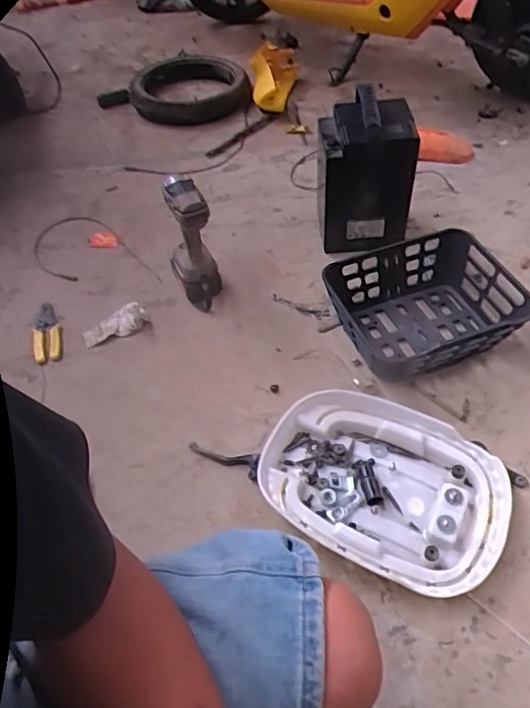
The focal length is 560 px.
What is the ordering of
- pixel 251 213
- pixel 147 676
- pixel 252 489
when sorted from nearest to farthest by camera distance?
pixel 147 676
pixel 252 489
pixel 251 213

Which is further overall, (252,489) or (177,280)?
(177,280)

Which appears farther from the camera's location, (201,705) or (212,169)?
(212,169)

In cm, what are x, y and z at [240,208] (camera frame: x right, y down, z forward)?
(-5.7, -33.6, 129.2)

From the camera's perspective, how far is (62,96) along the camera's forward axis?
163.7 centimetres

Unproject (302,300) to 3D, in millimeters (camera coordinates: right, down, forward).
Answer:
(77, -110, 1149)

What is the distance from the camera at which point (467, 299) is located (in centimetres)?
111.9

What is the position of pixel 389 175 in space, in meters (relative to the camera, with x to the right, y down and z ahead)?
(0.237, -0.340, 1.064)

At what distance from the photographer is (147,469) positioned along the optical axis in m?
0.924

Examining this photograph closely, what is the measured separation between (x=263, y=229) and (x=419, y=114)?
27.66 inches

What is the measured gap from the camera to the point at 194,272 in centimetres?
109.1

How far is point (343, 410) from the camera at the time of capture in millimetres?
934

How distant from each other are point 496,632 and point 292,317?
2.097ft

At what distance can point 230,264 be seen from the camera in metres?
1.210

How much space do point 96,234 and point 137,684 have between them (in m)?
1.079

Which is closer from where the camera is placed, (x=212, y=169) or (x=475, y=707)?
(x=475, y=707)

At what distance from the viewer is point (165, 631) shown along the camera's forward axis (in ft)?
1.194

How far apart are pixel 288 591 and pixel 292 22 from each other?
1.725 metres

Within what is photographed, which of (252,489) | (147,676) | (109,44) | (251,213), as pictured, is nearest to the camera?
(147,676)

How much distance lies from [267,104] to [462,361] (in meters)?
0.884

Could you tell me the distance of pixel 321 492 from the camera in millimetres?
862

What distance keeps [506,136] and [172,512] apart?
133.4cm

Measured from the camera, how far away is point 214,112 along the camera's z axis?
4.732 feet
